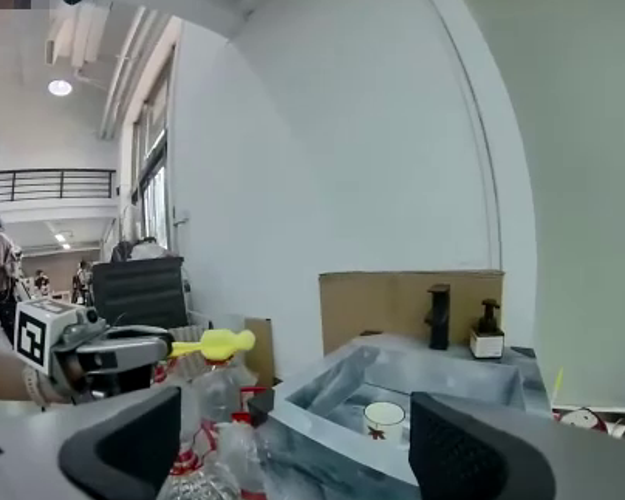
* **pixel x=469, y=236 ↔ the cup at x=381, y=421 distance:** 55 centimeters
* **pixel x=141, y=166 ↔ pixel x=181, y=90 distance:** 298 centimeters
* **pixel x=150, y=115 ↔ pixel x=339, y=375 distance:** 555 centimeters
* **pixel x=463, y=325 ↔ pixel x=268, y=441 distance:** 59 centimeters
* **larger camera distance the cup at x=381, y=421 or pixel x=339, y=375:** Pixel x=339, y=375
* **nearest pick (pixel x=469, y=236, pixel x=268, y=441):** Pixel x=268, y=441
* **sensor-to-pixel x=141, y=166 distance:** 399 centimeters
